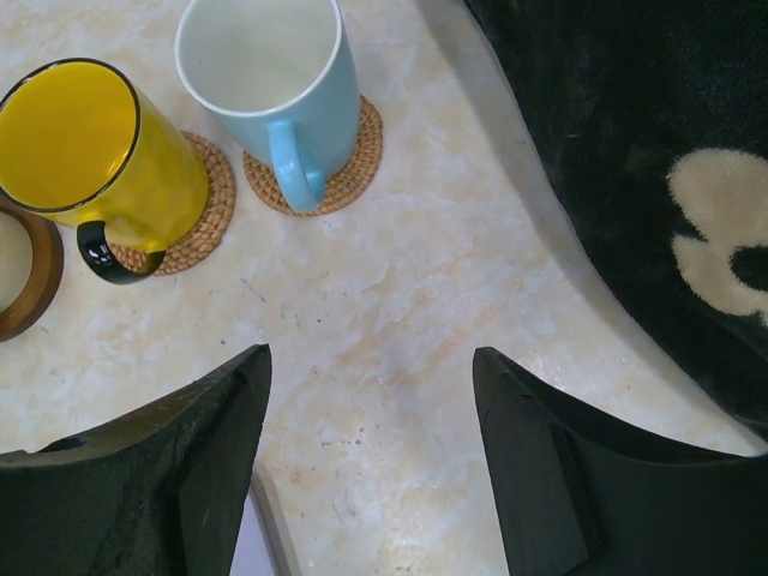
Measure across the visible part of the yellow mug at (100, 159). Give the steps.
Physical span ≈ 8.0 cm
Edge pixels: (47, 218), (152, 103)
Span in the image = sqrt((152 - 47)^2 + (218 - 103)^2) = 156 px
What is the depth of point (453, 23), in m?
0.332
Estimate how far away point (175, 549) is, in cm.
8.0
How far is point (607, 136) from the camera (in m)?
0.207
